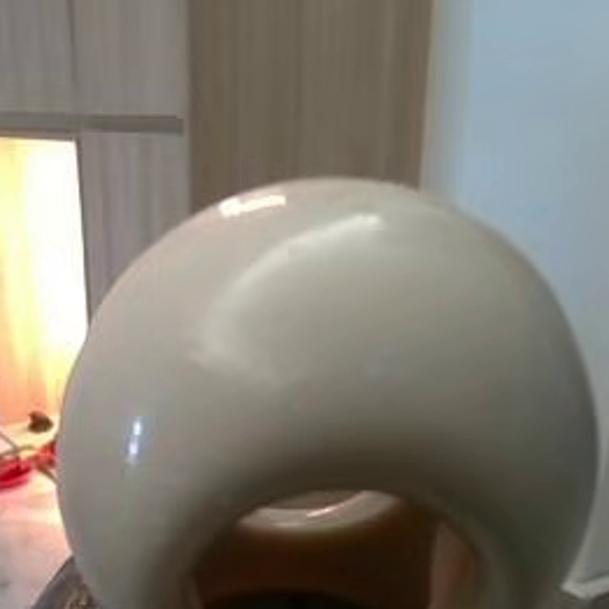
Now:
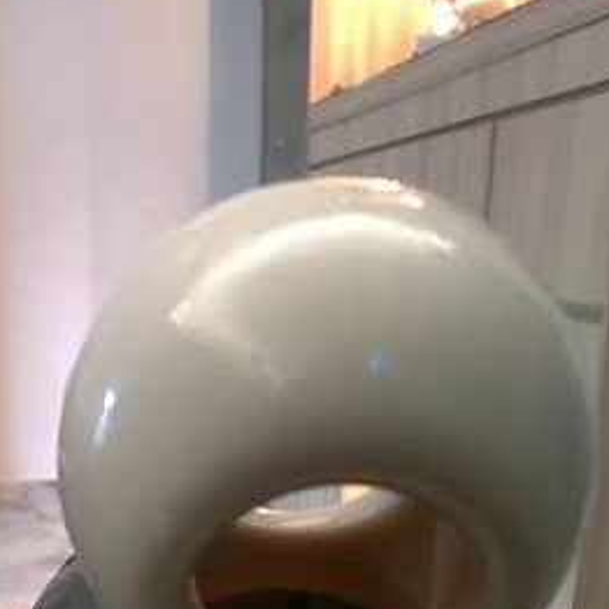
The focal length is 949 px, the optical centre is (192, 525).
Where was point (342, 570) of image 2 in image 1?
on the gripper
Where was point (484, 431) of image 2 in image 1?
on the gripper
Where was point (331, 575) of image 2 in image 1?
on the gripper
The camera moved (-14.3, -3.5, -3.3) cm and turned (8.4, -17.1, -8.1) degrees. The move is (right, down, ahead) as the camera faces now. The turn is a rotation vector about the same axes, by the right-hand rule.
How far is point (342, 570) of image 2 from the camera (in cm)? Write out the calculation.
Same point in image 1: it moves with the camera, so can't triangulate
Depth ≈ 6.5 cm
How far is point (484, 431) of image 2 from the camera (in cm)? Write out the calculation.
Same point in image 1: it moves with the camera, so can't triangulate
Depth ≈ 6.0 cm
